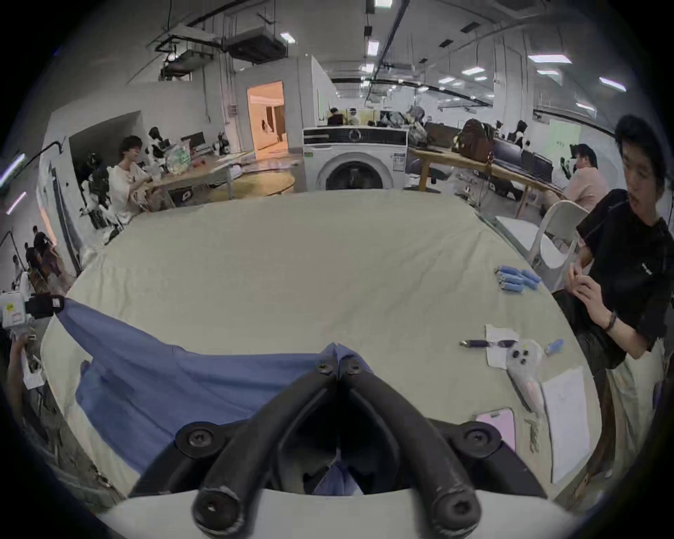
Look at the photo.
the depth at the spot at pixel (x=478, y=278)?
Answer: 0.396 metres
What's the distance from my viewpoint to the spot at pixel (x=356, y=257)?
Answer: 0.467 metres
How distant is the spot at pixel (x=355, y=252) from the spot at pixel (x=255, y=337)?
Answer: 0.297 metres
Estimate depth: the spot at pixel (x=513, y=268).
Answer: 0.386 metres
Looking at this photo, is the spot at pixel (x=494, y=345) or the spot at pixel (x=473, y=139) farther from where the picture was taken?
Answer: the spot at pixel (x=473, y=139)
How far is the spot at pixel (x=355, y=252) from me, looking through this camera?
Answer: 0.482 metres
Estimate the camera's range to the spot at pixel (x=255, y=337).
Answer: 0.311 metres
